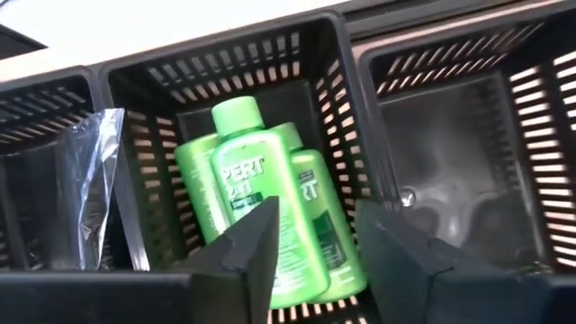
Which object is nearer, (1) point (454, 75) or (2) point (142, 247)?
(2) point (142, 247)

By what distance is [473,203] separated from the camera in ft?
0.581

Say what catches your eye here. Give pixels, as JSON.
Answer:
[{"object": "clear plastic-wrapped packet", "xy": [85, 184]}]

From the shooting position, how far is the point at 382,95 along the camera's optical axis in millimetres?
172

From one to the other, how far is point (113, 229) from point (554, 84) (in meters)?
0.225

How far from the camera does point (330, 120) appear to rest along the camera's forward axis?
0.162 metres

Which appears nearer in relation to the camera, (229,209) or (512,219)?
(229,209)

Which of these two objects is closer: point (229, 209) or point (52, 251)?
point (229, 209)

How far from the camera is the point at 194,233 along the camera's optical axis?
0.164 metres

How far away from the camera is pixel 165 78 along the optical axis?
141mm

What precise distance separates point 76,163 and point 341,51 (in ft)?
0.406

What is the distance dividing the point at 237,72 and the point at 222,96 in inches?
1.00

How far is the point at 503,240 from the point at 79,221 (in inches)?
8.91

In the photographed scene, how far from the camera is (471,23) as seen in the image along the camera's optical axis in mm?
126

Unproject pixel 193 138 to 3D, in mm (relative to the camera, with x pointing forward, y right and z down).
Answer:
(174, -58, -16)

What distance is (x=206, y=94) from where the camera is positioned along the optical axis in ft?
0.543

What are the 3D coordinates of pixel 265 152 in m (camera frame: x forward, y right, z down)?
(0.131, -0.011, -0.005)

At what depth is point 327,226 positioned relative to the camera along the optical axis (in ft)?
0.491
